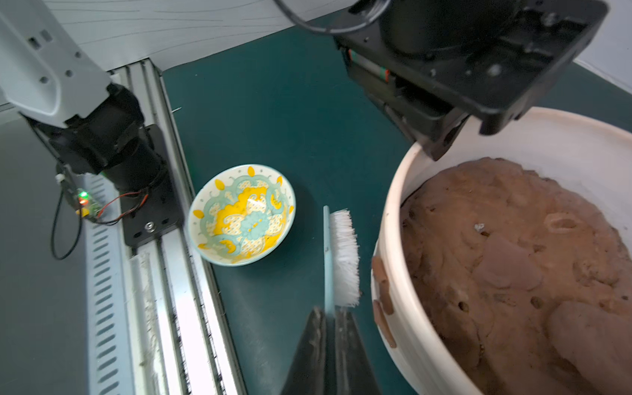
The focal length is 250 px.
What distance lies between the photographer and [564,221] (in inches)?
7.92

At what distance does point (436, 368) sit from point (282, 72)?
529mm

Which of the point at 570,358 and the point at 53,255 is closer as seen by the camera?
the point at 570,358

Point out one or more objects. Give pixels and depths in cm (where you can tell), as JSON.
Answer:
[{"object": "yellow-patterned plate", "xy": [243, 215], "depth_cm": 35.5}, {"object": "pale blue brush", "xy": [341, 256]}]

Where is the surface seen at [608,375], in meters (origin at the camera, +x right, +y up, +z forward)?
(0.173, -0.099, 0.150)

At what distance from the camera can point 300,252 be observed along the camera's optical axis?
1.089 feet

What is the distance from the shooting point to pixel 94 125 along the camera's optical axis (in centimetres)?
25.9

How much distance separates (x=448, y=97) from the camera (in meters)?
0.109

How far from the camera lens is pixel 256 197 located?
1.179 feet

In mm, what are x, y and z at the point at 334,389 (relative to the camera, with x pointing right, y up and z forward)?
(5, -44, 64)

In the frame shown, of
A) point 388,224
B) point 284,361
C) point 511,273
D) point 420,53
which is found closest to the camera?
point 420,53

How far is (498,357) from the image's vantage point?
0.544 feet

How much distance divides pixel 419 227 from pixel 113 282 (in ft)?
1.202

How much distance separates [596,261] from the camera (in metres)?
0.184

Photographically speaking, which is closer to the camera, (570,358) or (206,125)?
(570,358)

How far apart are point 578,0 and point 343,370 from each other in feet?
0.514

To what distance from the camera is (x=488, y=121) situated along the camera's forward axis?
0.100 metres

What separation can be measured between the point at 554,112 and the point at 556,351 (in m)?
0.164
